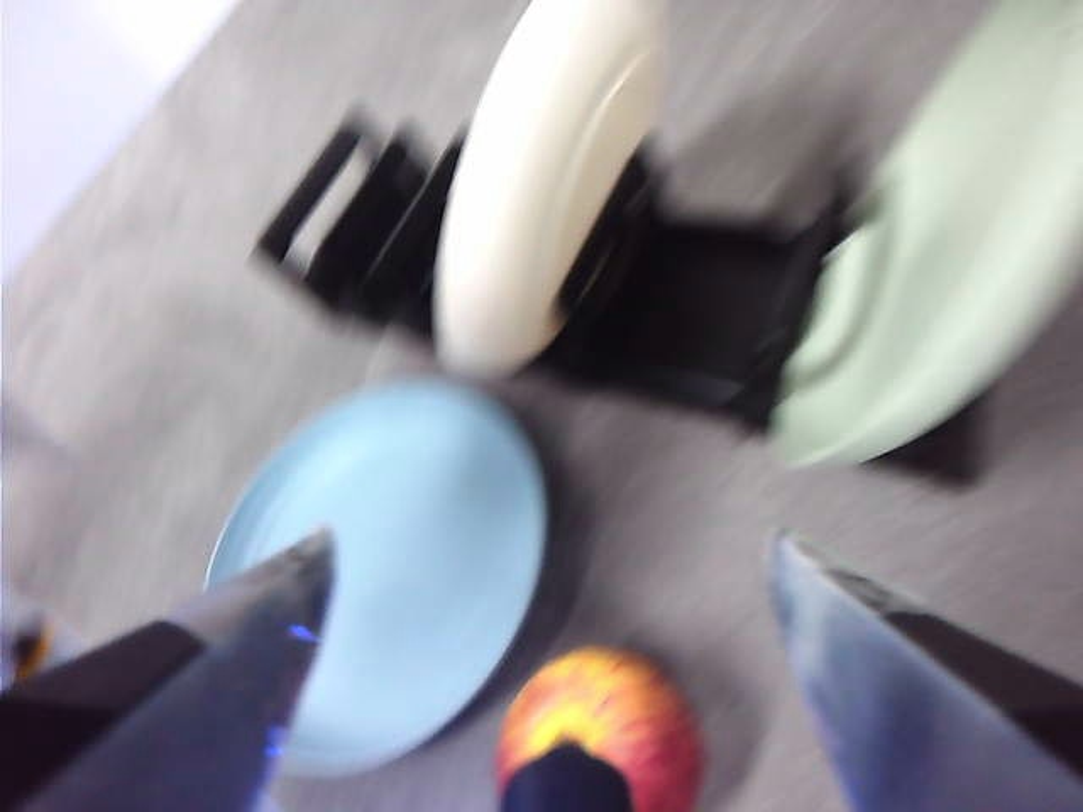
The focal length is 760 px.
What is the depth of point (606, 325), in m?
0.403
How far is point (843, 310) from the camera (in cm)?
35.6
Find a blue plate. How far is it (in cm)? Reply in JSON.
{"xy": [398, 548], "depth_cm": 40.5}
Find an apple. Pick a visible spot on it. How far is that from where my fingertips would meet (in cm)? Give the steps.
Where the fingertips would meet: pixel (554, 550), depth ≈ 13.4 cm
Apple: pixel (601, 729), depth ≈ 26.3 cm
Ahead = object depth - fingertip depth = 26.3 - 13.4 = 12.9 cm
Right of the fingertips ≈ 1.6 cm
Down from the fingertips ≈ 8.6 cm
Distance = √(ahead² + right² + down²) = √(12.9² + 1.6² + 8.6²) = 15.6 cm
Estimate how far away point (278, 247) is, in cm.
47.1
